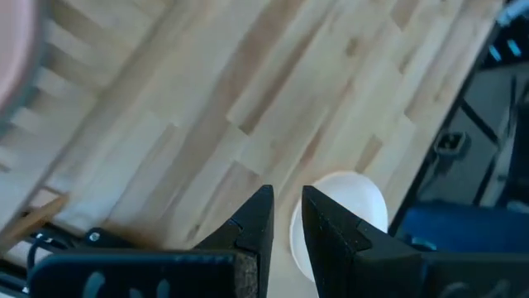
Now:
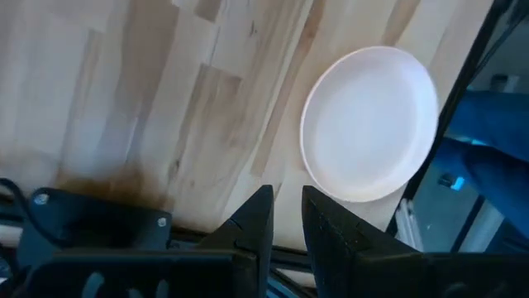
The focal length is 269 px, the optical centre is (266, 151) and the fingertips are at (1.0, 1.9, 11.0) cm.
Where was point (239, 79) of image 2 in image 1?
[256, 175]
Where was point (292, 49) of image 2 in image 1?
[295, 162]
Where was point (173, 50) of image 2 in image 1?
[217, 147]
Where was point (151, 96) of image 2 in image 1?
[193, 176]
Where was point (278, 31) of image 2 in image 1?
[289, 149]
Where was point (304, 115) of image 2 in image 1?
[296, 212]
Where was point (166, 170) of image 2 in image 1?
[187, 232]
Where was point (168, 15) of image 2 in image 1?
[222, 125]
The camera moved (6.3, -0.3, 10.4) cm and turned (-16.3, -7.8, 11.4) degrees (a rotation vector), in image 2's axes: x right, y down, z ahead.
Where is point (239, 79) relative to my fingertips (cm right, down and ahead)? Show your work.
Match in image 1: (256, 175)
Lens distortion: small
Corrected for the turn = (256, 175) rotated by (16.3, 7.8, -11.4) degrees = (290, 96)
Shift in x = 290 - 239 = 51 px
Pixels from centre = 290 - 266 = 24 px
Depth = (focal length * move right - pixels from centre * move ahead) / shift = (269 * 6.3 - 24 * 10.4) / 51 = (1694.7 - 249.6) / 51 = 1445.1 / 51 = 28.3 cm
Right of the camera = (x - centre x) * depth / focal length = (239 - 266) * 28.3 / 269 = -2.8 cm
Down from the camera = (y - centre y) * depth / focal length = (79 - 151) * 28.3 / 269 = -7.6 cm
From the fingertips = (right, down, depth) - fingertips = (-2.8, -7.6, 28.3) - (1.0, 1.9, 11.0) = (-3.8, -9.5, 17.3) cm
If I closed now, would that point be between the fingertips? no
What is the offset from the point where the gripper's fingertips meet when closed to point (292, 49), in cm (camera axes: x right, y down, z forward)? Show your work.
Match in image 1: (295, 162)
Lens distortion: small
Corrected for the turn = (295, 162) rotated by (16.3, 7.8, -11.4) degrees = (328, 74)
Shift in x = 328 - 292 = 36 px
Pixels from centre = 328 - 266 = 62 px
Depth = (focal length * move right - pixels from centre * move ahead) / shift = (269 * 6.3 - 62 * 10.4) / 36 = (1694.7 - 644.8) / 36 = 1049.9 / 36 = 29.2 cm
Right of the camera = (x - centre x) * depth / focal length = (292 - 266) * 29.2 / 269 = 2.8 cm
Down from the camera = (y - centre y) * depth / focal length = (49 - 151) * 29.2 / 269 = -11.1 cm
From the fingertips = (right, down, depth) - fingertips = (2.8, -11.1, 29.2) - (1.0, 1.9, 11.0) = (1.8, -13.0, 18.2) cm
If I closed now, would that point be between the fingertips? no
